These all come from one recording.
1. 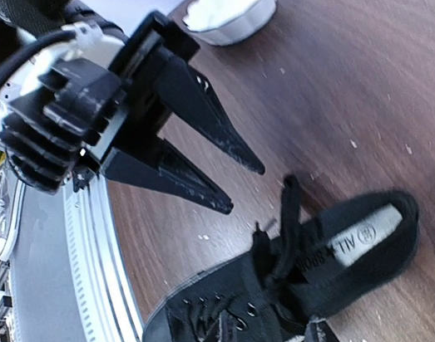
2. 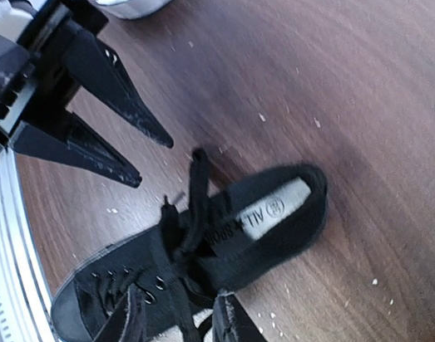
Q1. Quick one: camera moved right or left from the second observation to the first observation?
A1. left

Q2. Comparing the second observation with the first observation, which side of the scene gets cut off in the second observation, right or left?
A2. left

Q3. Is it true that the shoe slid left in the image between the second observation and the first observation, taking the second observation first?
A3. no

